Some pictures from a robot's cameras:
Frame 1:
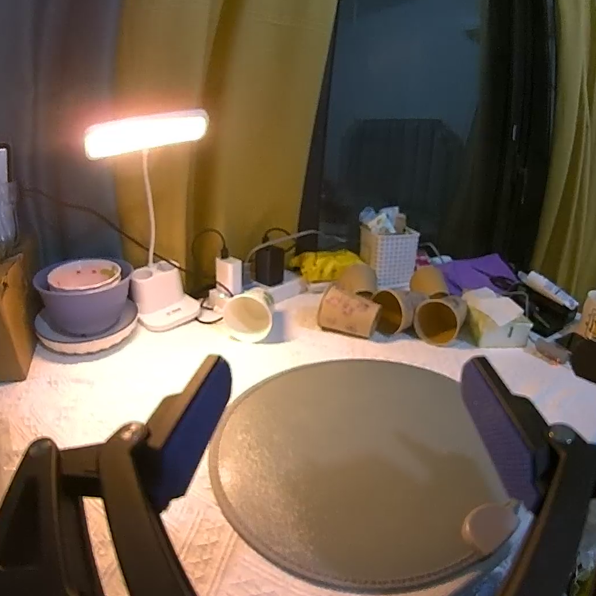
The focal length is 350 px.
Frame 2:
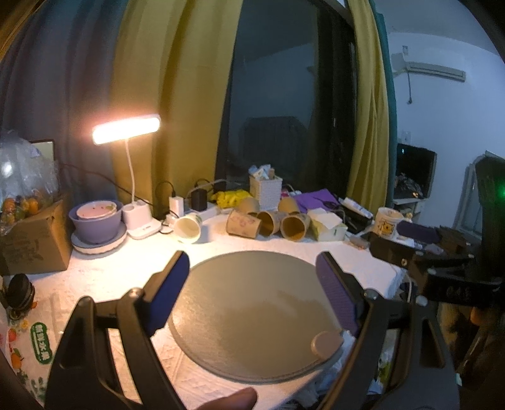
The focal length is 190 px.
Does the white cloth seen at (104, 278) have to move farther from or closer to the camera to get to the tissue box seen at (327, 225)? farther
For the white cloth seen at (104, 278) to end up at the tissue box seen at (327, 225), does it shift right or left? right
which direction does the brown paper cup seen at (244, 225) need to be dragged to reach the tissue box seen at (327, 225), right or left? right
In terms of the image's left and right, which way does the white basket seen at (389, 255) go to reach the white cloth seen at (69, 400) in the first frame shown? left
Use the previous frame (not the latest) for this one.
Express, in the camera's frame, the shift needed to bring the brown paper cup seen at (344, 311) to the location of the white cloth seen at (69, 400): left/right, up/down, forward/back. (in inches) left 12.3; down 3.4; back 8.9
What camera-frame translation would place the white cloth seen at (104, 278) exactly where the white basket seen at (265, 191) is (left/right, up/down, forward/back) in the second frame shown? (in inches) right 13.8; up 7.7; forward 15.8
